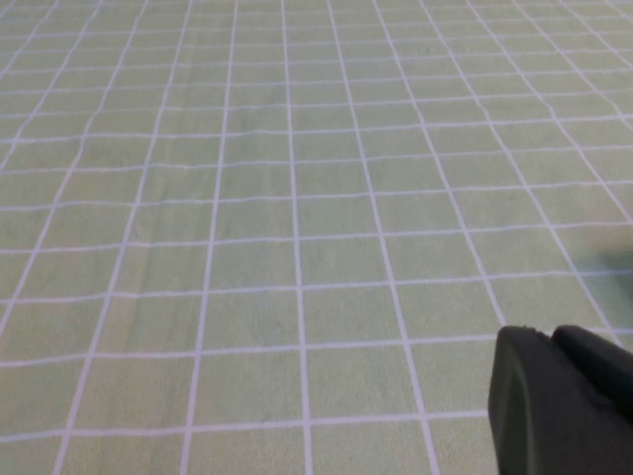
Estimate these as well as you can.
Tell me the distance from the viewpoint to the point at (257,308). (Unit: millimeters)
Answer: 305 mm
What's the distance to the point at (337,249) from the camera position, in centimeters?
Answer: 34.0 cm
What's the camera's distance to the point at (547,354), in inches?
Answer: 3.8 in
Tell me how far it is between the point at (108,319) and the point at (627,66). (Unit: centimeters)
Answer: 47.5 cm
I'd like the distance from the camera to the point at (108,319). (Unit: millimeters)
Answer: 301 mm
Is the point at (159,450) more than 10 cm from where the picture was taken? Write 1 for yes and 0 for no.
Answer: 1
